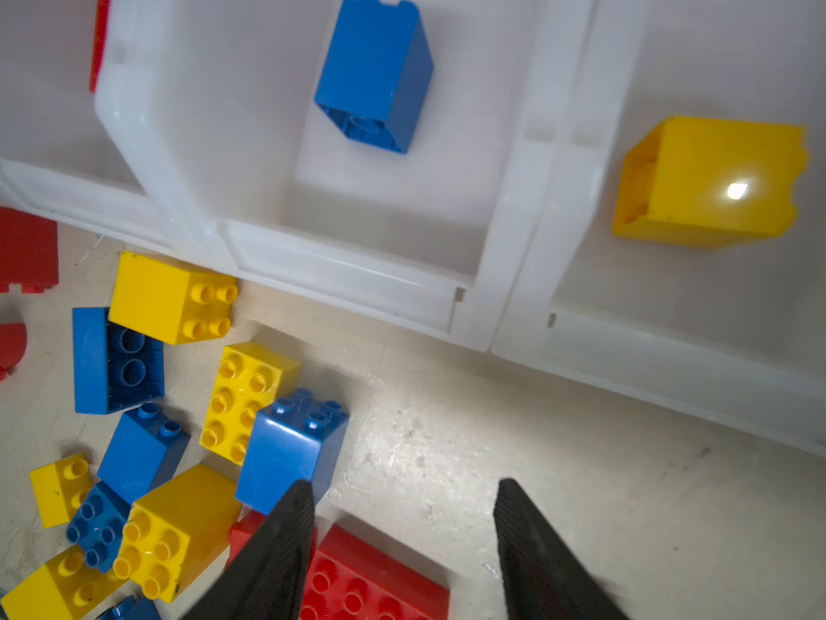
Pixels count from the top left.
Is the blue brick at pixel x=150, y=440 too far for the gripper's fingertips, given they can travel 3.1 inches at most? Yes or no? Yes.
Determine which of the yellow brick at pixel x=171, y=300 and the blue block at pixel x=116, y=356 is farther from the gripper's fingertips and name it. The blue block.
